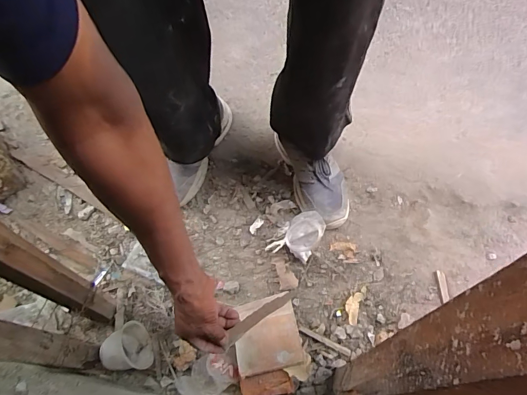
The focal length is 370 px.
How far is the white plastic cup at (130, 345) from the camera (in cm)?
69.5
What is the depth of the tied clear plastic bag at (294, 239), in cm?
74.4
